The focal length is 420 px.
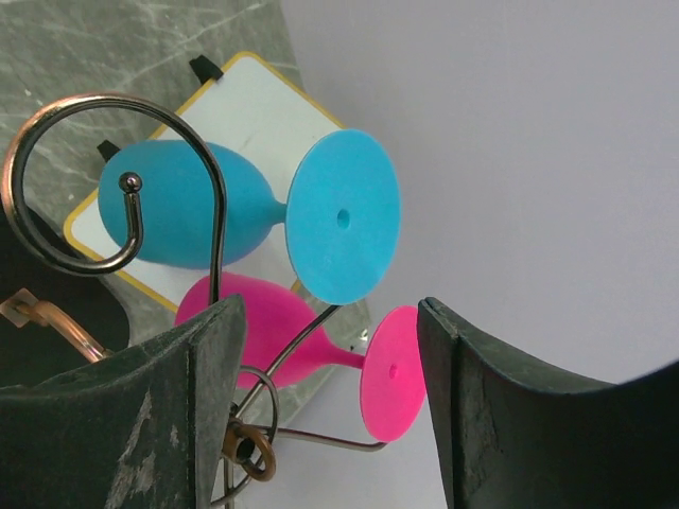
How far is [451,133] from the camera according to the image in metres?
0.525

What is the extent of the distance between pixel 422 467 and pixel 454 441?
1.839 ft

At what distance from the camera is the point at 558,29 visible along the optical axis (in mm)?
404

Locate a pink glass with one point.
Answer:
(265, 323)

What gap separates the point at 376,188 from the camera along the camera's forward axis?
0.194 m

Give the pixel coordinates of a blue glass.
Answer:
[208, 207]

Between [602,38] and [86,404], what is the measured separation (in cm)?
48.4

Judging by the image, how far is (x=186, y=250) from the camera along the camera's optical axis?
23.6 centimetres

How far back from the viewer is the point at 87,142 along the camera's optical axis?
397 millimetres

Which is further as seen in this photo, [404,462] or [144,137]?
[404,462]

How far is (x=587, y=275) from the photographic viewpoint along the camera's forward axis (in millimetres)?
514

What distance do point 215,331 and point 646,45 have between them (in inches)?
17.71

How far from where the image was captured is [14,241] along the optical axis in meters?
0.348

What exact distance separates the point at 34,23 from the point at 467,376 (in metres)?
0.458

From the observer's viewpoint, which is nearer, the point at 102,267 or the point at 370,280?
the point at 102,267

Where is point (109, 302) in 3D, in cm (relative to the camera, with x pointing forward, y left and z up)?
(41.0, 23.5, -5.1)

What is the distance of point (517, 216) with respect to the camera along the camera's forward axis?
53.2 centimetres

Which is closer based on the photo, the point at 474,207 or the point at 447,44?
the point at 447,44

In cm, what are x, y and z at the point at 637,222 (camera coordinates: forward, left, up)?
(45.1, -31.7, 3.2)
